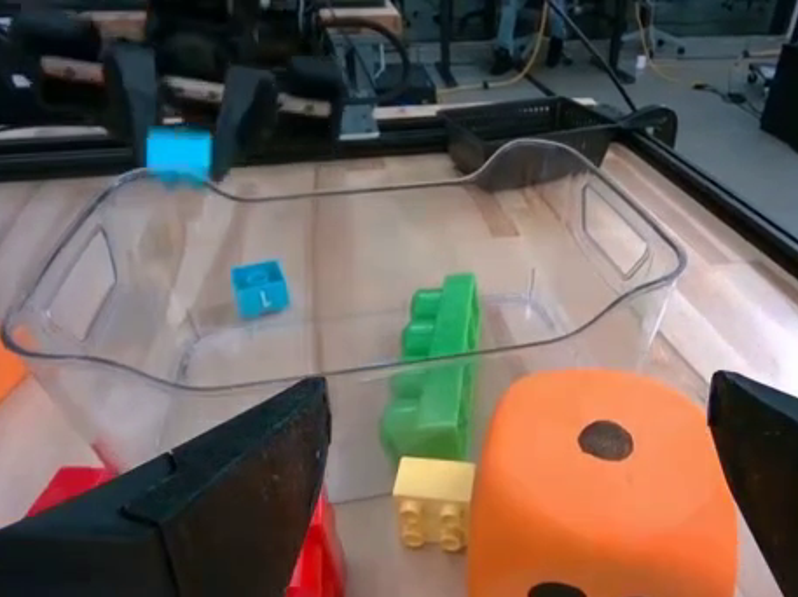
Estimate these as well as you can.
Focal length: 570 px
A list of the two items meant to run from left to right was accidentally written right to left. Which item heads that mistaken list, the orange dotted die at 596,480 or the brick at 178,154?
The orange dotted die
In image coordinates where x increases rightward, what sign, negative or positive, does the horizontal displacement from the brick at 178,154 to the orange dotted die at 596,480 have?
Positive
If depth keying removed only the more distant of the brick at 178,154 and the orange dotted die at 596,480, would the orange dotted die at 596,480 disappear from the picture?
No
If a printer prints this photo starting from its bottom edge, which of the brick at 178,154 or the orange dotted die at 596,480 gets printed first?
The orange dotted die
